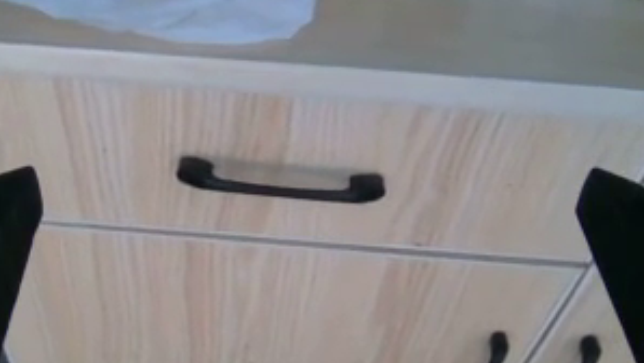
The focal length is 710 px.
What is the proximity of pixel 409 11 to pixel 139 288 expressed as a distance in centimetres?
28.5

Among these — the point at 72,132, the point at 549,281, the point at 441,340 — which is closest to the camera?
the point at 72,132

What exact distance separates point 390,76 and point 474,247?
162mm

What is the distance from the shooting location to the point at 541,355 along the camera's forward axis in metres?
0.60

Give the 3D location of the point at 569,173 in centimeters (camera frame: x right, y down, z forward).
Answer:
(15.4, -0.4, 45.7)

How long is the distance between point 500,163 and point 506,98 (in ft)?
0.17

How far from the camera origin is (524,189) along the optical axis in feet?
1.53

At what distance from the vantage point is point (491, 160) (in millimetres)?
448

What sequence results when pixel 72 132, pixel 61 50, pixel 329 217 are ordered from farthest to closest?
pixel 329 217 → pixel 72 132 → pixel 61 50

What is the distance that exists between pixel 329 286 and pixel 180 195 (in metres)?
0.14

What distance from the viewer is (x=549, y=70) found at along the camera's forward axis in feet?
1.37

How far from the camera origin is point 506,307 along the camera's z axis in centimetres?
55.7

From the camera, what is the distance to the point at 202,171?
0.44 m

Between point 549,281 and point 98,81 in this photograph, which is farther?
point 549,281

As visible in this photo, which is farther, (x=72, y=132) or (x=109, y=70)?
(x=72, y=132)

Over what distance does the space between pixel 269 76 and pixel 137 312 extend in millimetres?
260

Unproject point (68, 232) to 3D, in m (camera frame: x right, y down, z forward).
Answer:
(-0.180, 0.037, 0.493)

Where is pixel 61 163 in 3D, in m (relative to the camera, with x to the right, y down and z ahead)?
(-0.167, -0.011, 0.448)

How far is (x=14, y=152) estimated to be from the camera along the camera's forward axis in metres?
0.44

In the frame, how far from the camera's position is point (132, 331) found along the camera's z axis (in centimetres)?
58.1

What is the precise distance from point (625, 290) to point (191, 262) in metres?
0.43

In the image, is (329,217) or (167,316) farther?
(167,316)

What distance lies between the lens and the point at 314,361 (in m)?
0.61
